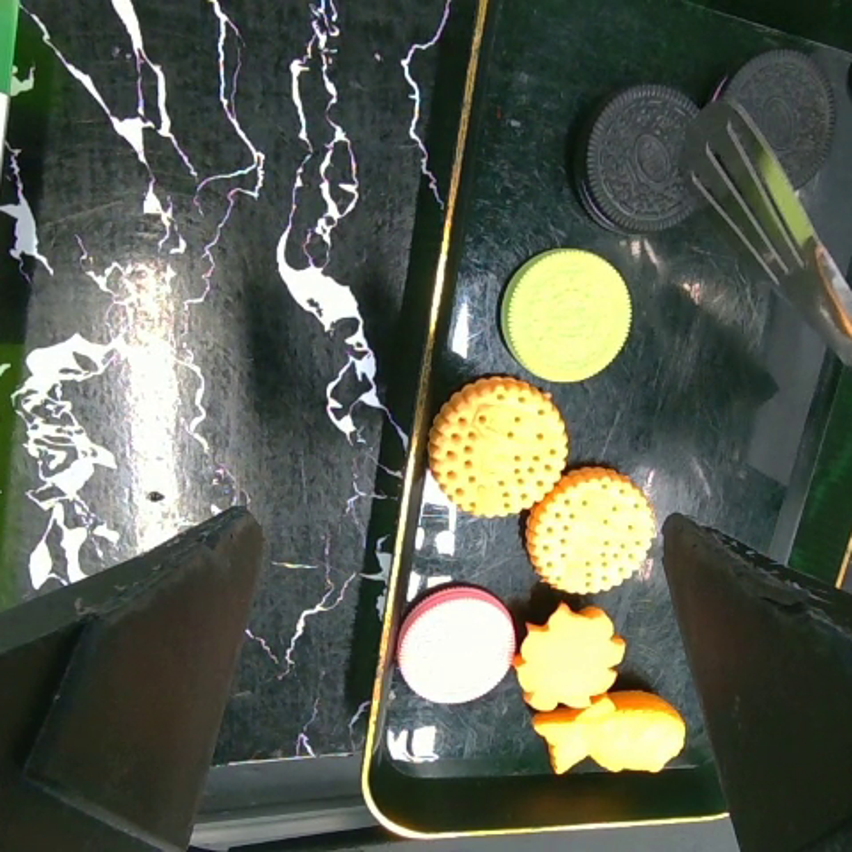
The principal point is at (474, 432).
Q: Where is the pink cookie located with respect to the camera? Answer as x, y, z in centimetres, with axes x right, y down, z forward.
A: (-0.6, 7.4, 25.3)
